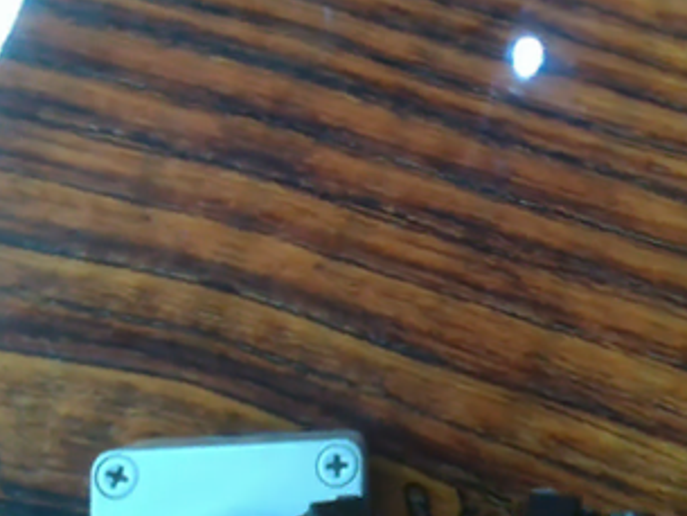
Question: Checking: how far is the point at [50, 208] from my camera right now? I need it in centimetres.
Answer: About 38.6 centimeters.

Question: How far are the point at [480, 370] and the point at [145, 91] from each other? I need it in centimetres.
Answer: About 16.2 centimeters.

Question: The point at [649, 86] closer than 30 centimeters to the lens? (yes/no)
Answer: No.

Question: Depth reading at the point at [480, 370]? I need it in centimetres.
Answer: About 37.3 centimeters.

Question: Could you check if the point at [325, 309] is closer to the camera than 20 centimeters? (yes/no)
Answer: No.

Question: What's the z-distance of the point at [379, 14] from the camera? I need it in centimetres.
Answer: About 38.9 centimeters.

